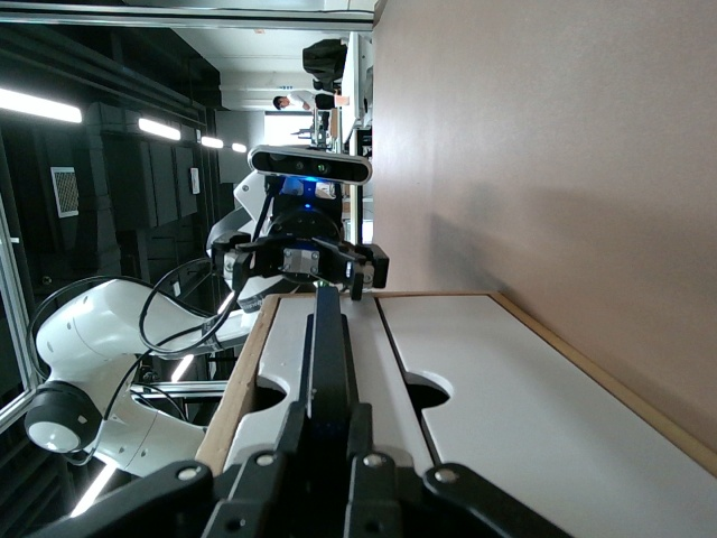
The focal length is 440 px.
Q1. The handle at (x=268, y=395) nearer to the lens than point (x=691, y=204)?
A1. no

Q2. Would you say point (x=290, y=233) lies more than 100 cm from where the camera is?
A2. no

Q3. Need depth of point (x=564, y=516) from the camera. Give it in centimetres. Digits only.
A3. 13.8

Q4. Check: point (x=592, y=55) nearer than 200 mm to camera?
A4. no

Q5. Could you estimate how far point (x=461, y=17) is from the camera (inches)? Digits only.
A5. 18.9

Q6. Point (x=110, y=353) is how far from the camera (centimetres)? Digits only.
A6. 53.7

